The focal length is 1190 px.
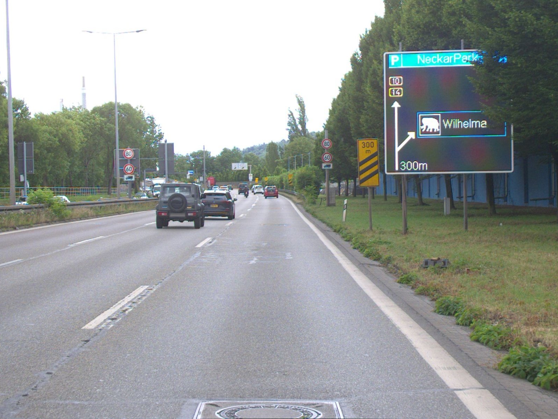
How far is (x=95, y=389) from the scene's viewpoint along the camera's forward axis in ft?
29.6

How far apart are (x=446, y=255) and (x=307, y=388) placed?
14769 mm

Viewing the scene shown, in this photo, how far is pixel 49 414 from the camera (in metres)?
8.00

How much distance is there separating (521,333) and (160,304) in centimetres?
553

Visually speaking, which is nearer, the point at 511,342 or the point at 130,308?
the point at 511,342

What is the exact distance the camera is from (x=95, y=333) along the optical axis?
40.5 ft

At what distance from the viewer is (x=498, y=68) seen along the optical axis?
97.4 feet

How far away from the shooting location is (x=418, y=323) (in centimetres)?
1347

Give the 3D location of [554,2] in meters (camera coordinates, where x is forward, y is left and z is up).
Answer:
(27.31, -6.32, 4.71)

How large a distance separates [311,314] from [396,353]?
141 inches

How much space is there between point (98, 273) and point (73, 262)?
123 inches

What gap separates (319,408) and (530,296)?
22.7ft

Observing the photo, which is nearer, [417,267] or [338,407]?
[338,407]

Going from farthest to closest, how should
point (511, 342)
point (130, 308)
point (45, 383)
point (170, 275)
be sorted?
1. point (170, 275)
2. point (130, 308)
3. point (511, 342)
4. point (45, 383)

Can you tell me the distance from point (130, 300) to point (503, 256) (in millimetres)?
9599

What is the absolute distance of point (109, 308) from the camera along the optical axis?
15.0 meters

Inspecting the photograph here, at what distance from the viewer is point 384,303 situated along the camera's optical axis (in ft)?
51.9

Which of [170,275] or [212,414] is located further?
[170,275]

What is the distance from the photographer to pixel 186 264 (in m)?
23.3

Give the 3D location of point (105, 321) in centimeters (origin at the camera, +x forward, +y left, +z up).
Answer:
(1352, 195, -126)

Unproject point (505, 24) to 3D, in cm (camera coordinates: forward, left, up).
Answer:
(2904, -551, 447)

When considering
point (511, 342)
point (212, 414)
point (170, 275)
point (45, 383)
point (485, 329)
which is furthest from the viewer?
point (170, 275)

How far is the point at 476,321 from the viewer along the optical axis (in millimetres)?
13352
